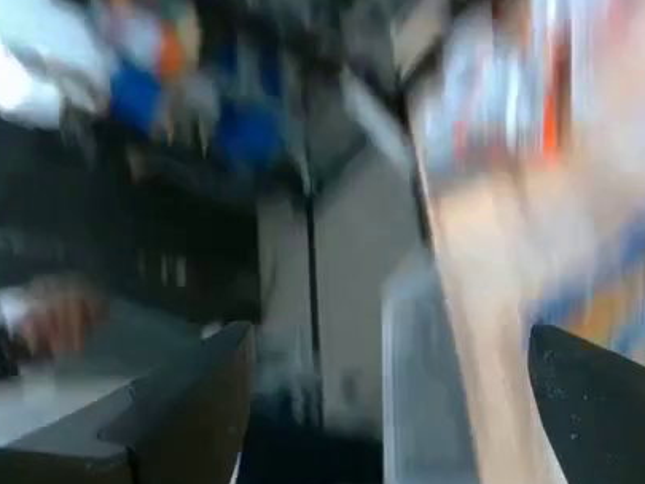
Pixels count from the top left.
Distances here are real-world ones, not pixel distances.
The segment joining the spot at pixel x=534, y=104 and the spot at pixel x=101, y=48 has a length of 2.38 meters.
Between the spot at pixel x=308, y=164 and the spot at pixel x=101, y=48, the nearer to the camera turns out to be the spot at pixel x=101, y=48.
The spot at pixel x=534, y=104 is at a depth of 0.57 meters.
